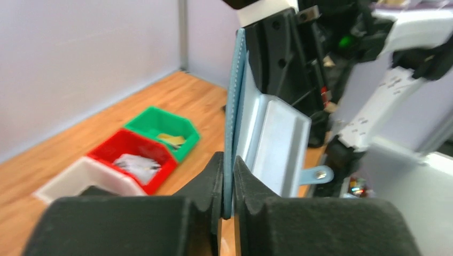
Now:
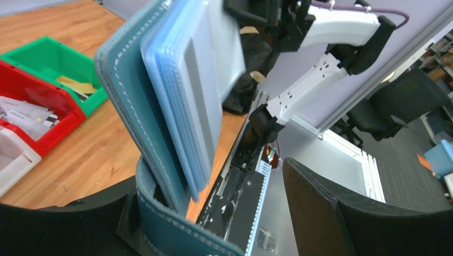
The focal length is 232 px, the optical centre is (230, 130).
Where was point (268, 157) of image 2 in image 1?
[354, 190]
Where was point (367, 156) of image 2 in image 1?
out of view
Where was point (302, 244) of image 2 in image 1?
on the gripper
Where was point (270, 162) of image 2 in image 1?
[358, 194]
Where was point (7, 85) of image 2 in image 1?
[128, 145]
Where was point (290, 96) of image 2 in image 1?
[364, 121]
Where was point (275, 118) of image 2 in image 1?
[353, 147]
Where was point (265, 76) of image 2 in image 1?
[336, 104]
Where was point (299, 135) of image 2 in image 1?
[393, 164]
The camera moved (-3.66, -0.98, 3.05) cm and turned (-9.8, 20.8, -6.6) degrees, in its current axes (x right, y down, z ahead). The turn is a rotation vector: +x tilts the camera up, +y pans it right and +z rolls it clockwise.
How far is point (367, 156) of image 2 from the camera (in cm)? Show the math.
Same point in image 1: out of view, so can't triangulate
Depth: about 98.0 cm
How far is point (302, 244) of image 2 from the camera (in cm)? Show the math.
Same point in image 1: it moves with the camera, so can't triangulate
Depth: about 10.5 cm
